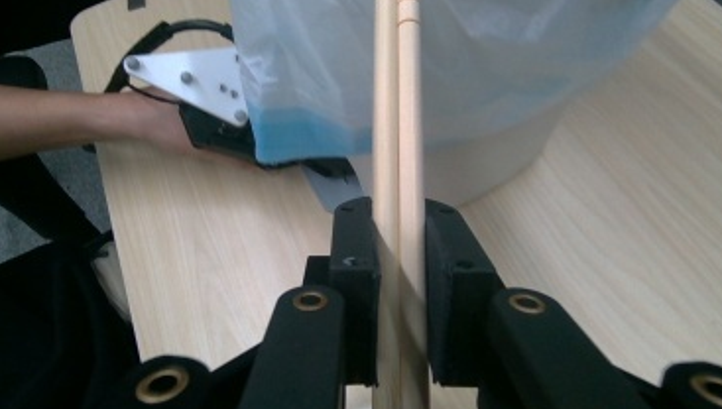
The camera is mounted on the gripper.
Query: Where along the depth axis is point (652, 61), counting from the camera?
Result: About 389 mm
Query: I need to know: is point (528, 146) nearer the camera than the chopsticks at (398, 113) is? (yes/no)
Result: No
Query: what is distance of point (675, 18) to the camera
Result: About 406 mm
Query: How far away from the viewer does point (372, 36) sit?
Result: About 157 mm
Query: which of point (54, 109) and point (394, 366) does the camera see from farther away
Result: Point (54, 109)
